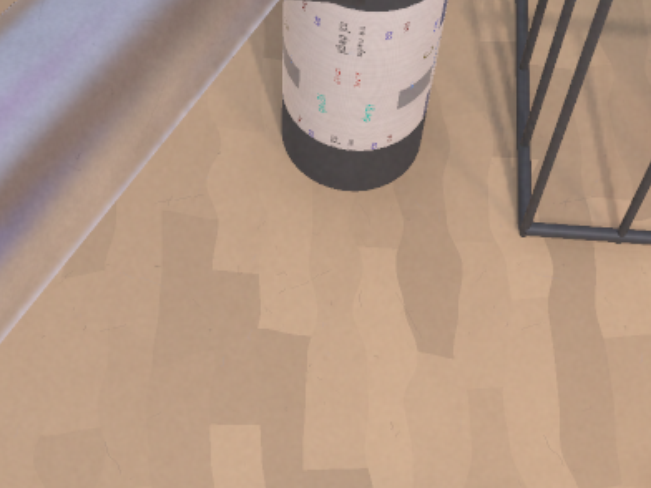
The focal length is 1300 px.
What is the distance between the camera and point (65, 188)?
Approx. 9.0 in.
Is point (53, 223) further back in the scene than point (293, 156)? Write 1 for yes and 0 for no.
0
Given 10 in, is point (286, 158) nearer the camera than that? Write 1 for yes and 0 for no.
0
